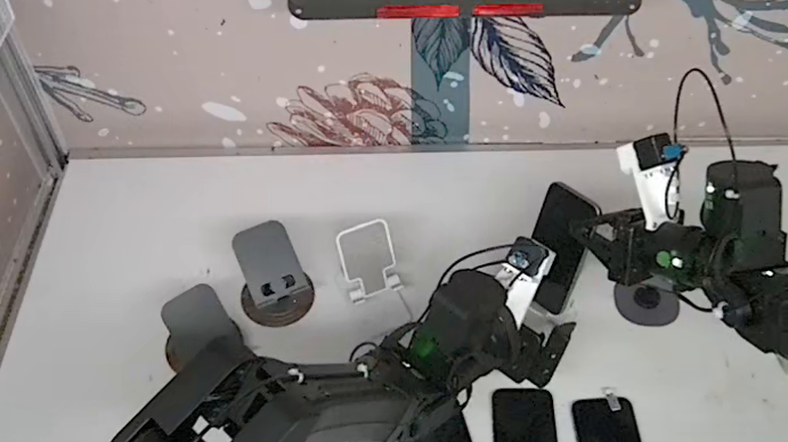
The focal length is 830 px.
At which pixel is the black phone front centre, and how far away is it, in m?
(609, 441), 0.976 m
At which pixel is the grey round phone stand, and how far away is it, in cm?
(651, 310), 105.8 cm
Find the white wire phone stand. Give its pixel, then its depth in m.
(366, 253), 0.997 m
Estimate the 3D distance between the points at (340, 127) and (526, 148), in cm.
28.6
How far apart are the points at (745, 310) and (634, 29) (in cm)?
56.1
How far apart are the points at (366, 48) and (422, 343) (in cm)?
53.4
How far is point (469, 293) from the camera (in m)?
0.750
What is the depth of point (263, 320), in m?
1.040
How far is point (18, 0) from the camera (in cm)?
108.3
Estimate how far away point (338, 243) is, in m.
0.981
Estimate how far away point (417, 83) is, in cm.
121.0
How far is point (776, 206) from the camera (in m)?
0.725
